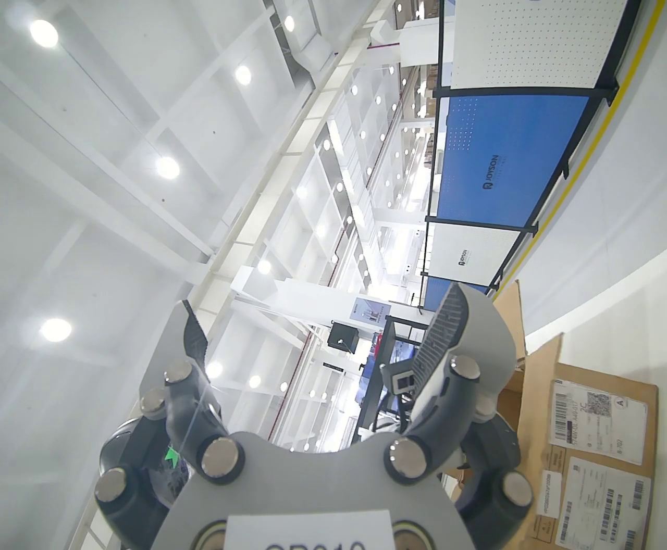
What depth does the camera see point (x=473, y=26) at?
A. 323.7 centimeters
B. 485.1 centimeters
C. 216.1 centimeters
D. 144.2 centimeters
D.
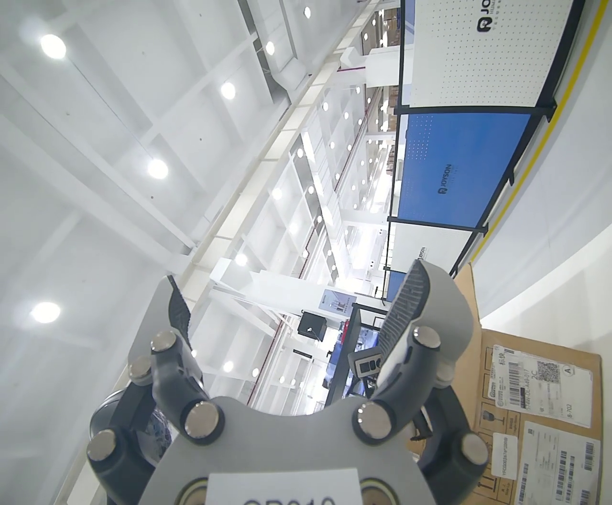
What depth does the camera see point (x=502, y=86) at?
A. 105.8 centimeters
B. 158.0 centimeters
B.
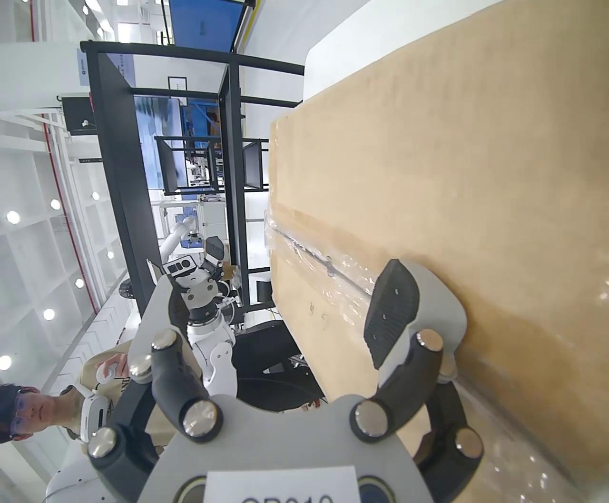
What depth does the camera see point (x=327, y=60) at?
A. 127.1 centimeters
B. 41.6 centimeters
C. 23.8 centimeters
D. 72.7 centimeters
B.
